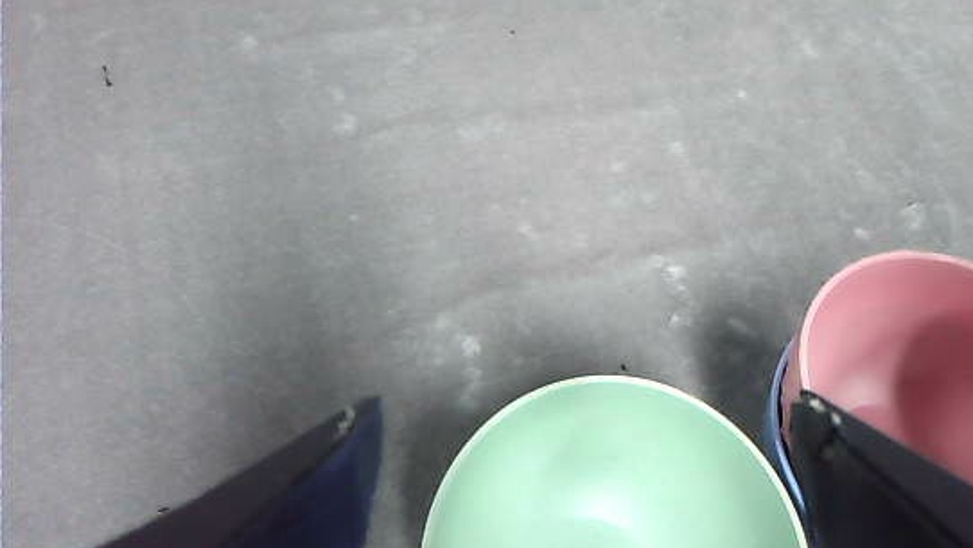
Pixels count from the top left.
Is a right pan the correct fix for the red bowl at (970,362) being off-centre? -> Yes.
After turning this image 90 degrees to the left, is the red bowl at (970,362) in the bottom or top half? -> Top.
